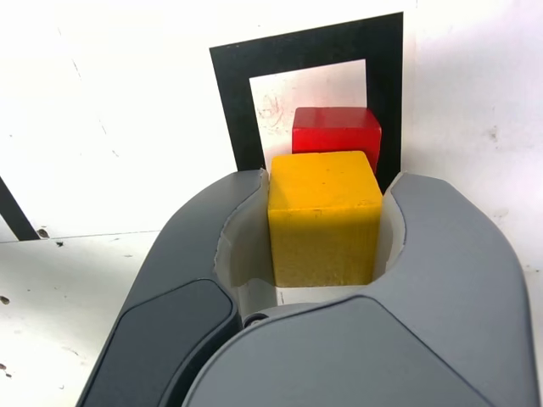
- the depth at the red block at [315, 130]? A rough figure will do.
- 15 centimetres
